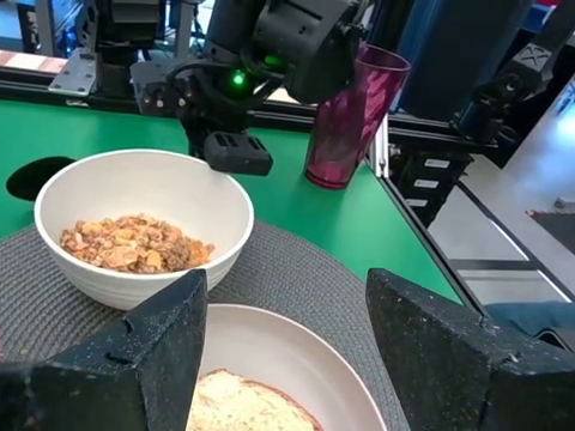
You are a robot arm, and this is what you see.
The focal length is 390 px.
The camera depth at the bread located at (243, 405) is 22.8 cm.
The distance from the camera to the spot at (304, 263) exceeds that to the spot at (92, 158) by 7.4 cm.
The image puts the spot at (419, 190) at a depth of 73.9 cm.
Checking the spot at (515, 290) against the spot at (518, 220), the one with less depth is the spot at (515, 290).
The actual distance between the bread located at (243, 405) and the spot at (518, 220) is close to 267.3 cm.
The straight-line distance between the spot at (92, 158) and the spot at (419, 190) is 59.5 cm.
